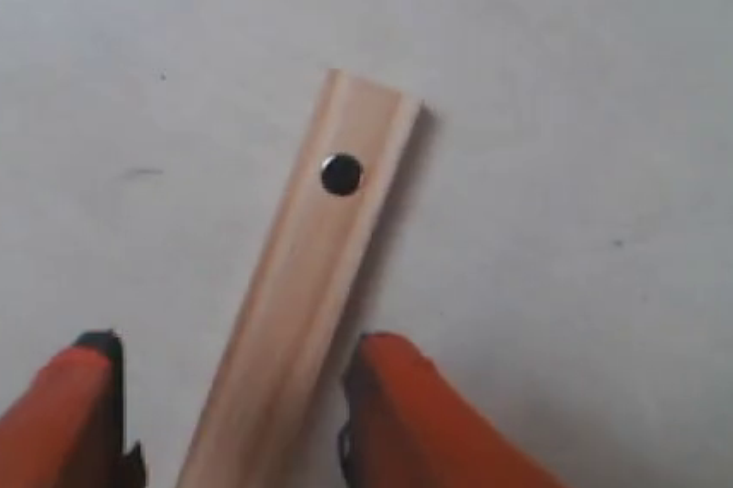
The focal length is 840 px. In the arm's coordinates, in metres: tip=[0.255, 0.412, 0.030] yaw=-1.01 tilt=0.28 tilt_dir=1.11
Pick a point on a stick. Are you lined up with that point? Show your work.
Stick: at (303, 291)
Going straight down, the gripper lands at: (264, 333)
Gap right in the picture ≈ 0.007 m
Gap up in the picture ≈ 0.007 m
Picture right, in the arm's axes = (cos(yaw), sin(yaw)) = (cos(-1.01), sin(-1.01)) = (0.532, -0.847)
Picture up, in the arm's axes = (-sin(yaw), cos(yaw)) = (0.847, 0.532)
Move = gap right · picture right + gap up · picture up = 0.007 · (0.532, -0.847) + 0.007 · (0.847, 0.532) = (0.010, -0.002) m
Target = tip + move = (0.255, 0.412) + (0.010, -0.002) = (0.265, 0.410) m
Length of the move = √(0.010² + (-0.002)²) = 0.010 m
Lined up (within 0.02 m)? 0.010 < 0.02, so yes
